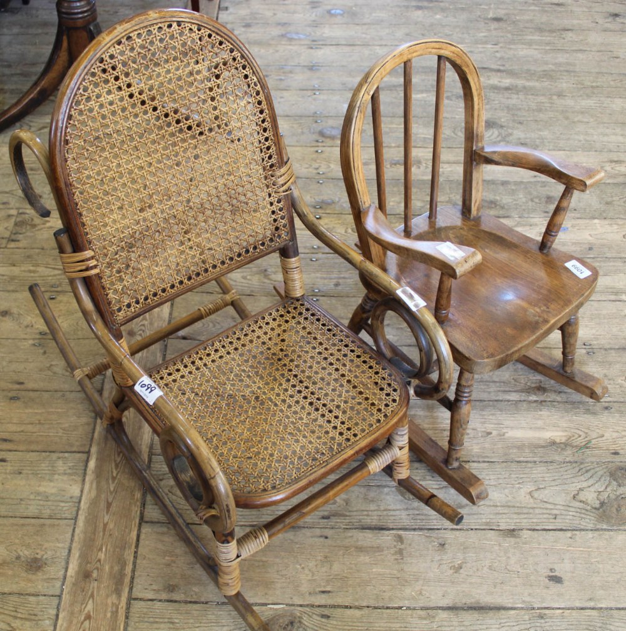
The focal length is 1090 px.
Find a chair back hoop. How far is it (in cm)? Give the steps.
Position in the image: (168, 161)
Endpoints: (166, 300), (168, 9)
Apparent size = sqrt((168 - 166)^2 + (300 - 9)^2) = 291 px
True size: about 34.9 cm
Depth = focal length * true size / apparent size = 1090 * 34.9 / 291 = 130.7 cm
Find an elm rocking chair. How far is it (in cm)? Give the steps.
Position in the image: (461, 245)
Endpoints: (394, 52), (486, 494)
Apparent size = sqrt((486 - 394)^2 + (494 - 52)^2) = 451 px
True size: about 59.9 cm
Depth = focal length * true size / apparent size = 1090 * 59.9 / 451 = 144.8 cm
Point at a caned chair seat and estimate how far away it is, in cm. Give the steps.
Position in the image: (283, 399)
Endpoints: (173, 401), (406, 395)
Apparent size = sqrt((406 - 173)^2 + (401 - 395)^2) = 233 px
True size: about 28.6 cm
Depth = focal length * true size / apparent size = 1090 * 28.6 / 233 = 133.8 cm
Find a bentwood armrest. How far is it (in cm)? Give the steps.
Position in the image: (161, 400)
Endpoints: (55, 234), (234, 524)
Apparent size = sqrt((234 - 55)^2 + (524 - 234)^2) = 341 px
True size: about 37.2 cm
Depth = focal length * true size / apparent size = 1090 * 37.2 / 341 = 118.9 cm
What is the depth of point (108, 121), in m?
1.249
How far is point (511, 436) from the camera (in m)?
1.587
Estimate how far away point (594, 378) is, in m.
1.631
